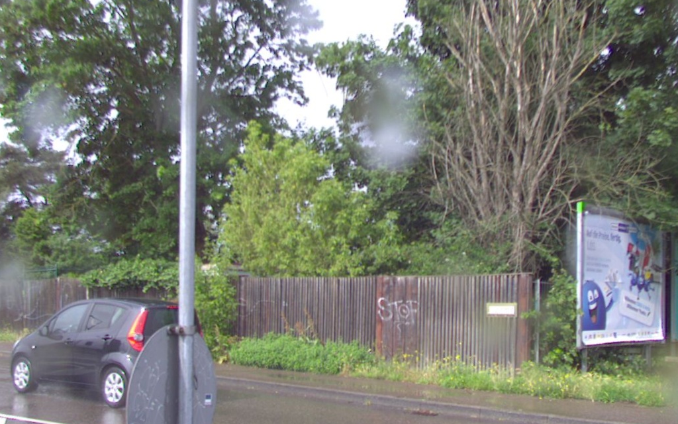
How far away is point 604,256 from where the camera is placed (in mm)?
12920

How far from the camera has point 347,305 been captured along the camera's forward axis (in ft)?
47.1

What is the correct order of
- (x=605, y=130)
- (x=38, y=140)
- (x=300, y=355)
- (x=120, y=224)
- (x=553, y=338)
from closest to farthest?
(x=553, y=338) < (x=300, y=355) < (x=605, y=130) < (x=38, y=140) < (x=120, y=224)

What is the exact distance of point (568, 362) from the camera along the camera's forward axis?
12.0m

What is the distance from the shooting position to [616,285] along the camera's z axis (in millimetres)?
13201

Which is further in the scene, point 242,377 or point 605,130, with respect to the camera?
point 605,130

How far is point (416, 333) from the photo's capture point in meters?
13.3

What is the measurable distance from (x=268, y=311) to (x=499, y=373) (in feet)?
19.6

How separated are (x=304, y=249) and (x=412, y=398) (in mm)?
5040

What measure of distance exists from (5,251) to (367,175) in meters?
70.6

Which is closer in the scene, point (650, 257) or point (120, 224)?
point (650, 257)

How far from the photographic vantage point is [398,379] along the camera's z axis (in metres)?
12.5

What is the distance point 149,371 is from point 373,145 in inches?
504

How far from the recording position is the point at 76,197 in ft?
100

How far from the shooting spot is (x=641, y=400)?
1004 centimetres

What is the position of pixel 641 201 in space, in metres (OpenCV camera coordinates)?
(6.11, -0.19, 13.54)

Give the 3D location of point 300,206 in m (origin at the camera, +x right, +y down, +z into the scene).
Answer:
(-1.06, -0.14, 18.37)

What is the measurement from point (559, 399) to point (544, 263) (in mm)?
4760

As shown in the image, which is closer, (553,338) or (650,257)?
(553,338)

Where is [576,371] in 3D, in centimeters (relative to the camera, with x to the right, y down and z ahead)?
(422, 275, 1159)

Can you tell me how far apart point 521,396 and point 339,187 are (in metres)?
7.27

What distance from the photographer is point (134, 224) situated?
103 ft

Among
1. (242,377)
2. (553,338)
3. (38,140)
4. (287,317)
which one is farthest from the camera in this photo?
(38,140)
